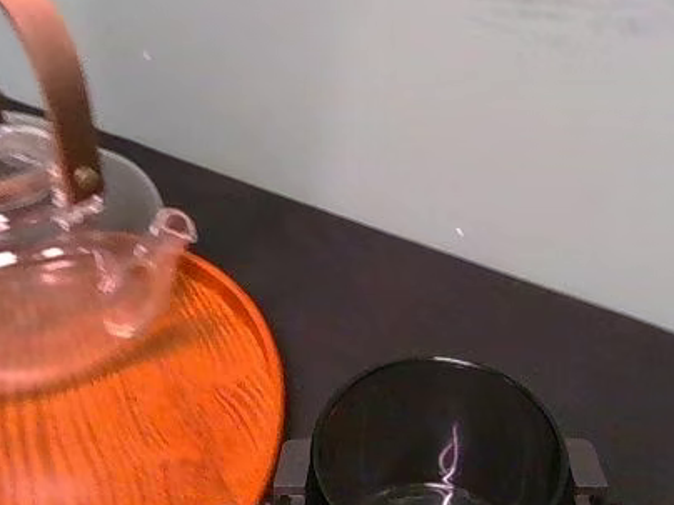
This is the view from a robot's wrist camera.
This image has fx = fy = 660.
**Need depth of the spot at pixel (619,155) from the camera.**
The distance from the camera to the spot at pixel (619,155) is 34.4cm.

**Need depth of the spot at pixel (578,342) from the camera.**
The distance from the camera to the spot at pixel (578,342) is 34.9cm.

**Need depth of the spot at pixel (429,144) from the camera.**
The distance from the camera to the spot at pixel (429,144) is 41.5cm.

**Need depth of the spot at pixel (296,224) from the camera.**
The distance from the camera to the spot at pixel (296,224) is 47.0cm.

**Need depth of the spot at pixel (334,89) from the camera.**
The distance from the camera to the spot at pixel (334,89) is 44.4cm.

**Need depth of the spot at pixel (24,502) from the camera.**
The distance from the camera to the spot at pixel (24,502) is 25.9cm.

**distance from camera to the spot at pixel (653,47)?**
Relative to the camera, the spot at pixel (653,47) sits at a depth of 31.3cm.

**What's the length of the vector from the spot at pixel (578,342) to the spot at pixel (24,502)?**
The segment joining the spot at pixel (578,342) and the spot at pixel (24,502) has a length of 26.9cm.

